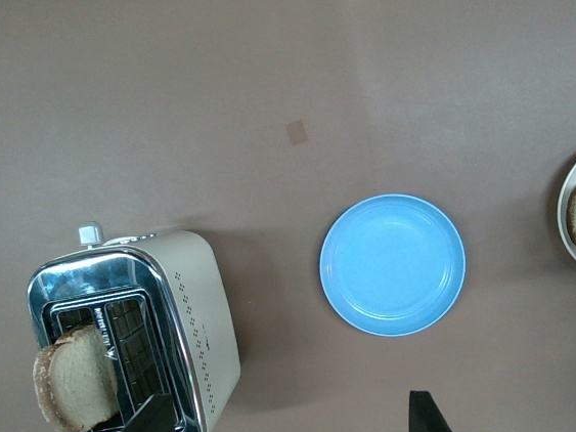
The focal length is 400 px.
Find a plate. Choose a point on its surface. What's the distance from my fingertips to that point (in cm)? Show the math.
Where the fingertips would meet: at (294, 400), depth: about 16.4 cm
Plate: at (392, 253), depth: about 55.3 cm
Forward = object depth - fingertip depth = 55.3 - 16.4 = 38.9 cm
Right of the fingertips: about 11.2 cm
Down from the fingertips: about -5.8 cm
Straight-line distance = sqrt(forward^2 + right^2 + down^2) = sqrt(38.9^2 + 11.2^2 + (-5.8)^2) = 40.9 cm
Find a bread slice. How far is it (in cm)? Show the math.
Pixel: (74, 374)
Edge pixels: (59, 339), (90, 427)
Apparent span = sqrt((90 - 59)^2 + (427 - 339)^2) = 93 px
True span: about 9.4 cm
Depth = focal length * true span / apparent span = 400 * 9.4 / 93 = 40.4 cm
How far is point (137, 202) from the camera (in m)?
0.565
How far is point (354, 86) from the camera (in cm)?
53.2
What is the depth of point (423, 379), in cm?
58.8
